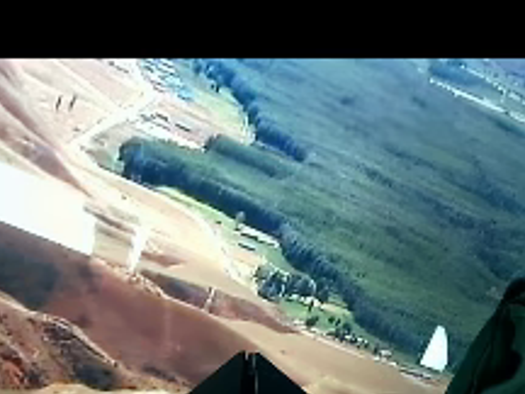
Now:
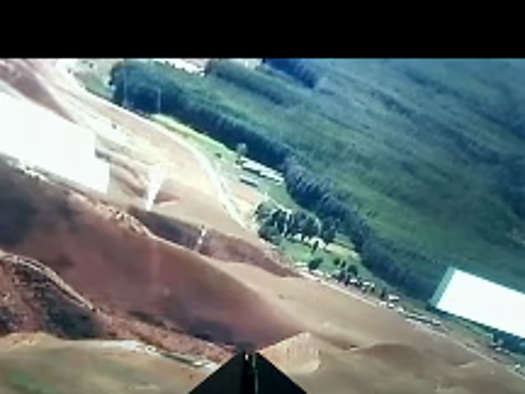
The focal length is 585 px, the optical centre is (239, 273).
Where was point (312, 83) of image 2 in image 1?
[302, 158]
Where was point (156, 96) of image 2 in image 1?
[162, 170]
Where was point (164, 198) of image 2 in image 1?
[172, 261]
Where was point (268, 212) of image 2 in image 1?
[267, 274]
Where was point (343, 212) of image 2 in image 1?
[336, 274]
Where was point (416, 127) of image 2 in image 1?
[398, 196]
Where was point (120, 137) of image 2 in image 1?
[129, 207]
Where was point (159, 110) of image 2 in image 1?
[164, 183]
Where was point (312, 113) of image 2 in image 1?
[303, 184]
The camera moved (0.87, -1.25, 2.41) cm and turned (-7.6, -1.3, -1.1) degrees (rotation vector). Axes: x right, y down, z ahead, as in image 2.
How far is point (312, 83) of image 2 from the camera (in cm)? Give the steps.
In image 1: (302, 158)
Lens distortion: small
With the camera's turn undone = (302, 158) rotated by (7.6, 1.3, 1.1) degrees = (321, 76)
Parallax in x = 321 - 312 = 9 px, too small to triangulate
Estimated depth: about 33.9 cm
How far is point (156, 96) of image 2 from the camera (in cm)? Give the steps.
In image 1: (162, 170)
Lens distortion: small
With the camera's turn undone = (162, 170) rotated by (7.6, 1.3, 1.1) degrees = (176, 87)
Parallax in x = 176 - 156 = 20 px
Pixels from centre = 176 - 239 = -63 px
Depth = (focal length * move right - pixels from centre * move ahead) / parallax = (585 * 0.87 - (-63) * 2.41) / 20 = (508.95 - (-151.83)) / 20 = 660.78 / 20 = 33.0 cm
